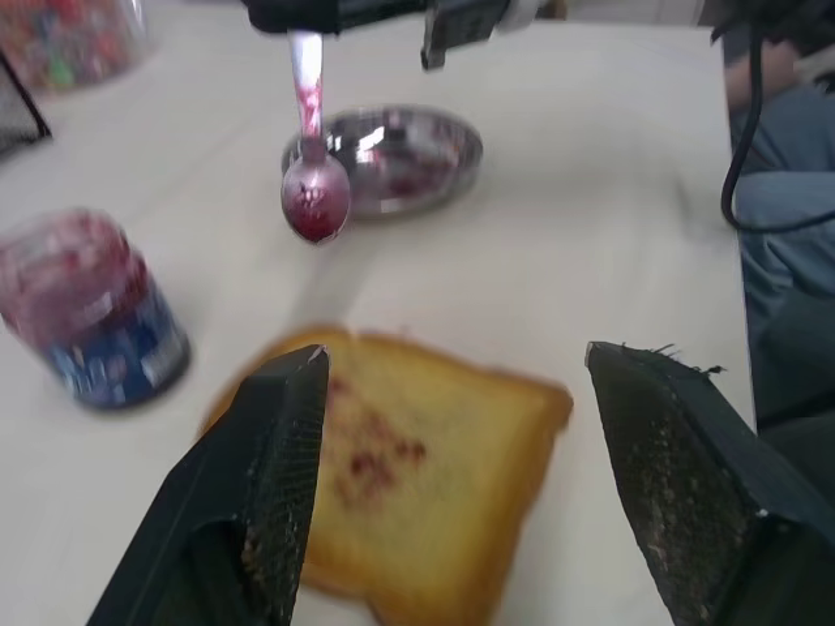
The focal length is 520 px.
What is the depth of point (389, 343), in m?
0.235
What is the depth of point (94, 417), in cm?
23.9
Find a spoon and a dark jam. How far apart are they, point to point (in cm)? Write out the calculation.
Spoon: pixel (315, 188), depth ≈ 21.7 cm
Dark jam: pixel (82, 300), depth ≈ 19.8 cm
Difference across the image ≈ 9.9 cm
Depth difference = 21.7 − 19.8 = 1.9 cm
Straight-line distance = √(difference across the image² + depth difference²) = √(9.9² + 1.9²) = 10.1 cm
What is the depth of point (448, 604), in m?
0.158
